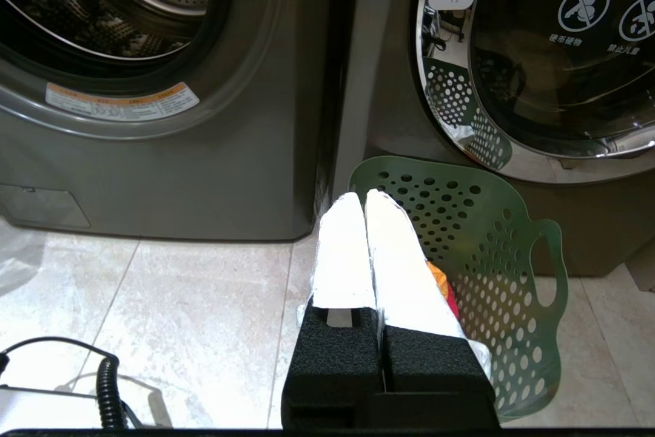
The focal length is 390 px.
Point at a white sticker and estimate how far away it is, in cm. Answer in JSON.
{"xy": [161, 105], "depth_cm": 63.3}
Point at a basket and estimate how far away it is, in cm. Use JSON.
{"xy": [478, 232], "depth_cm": 70.0}
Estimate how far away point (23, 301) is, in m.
0.747
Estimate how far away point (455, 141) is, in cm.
59.9
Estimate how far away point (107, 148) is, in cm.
66.2
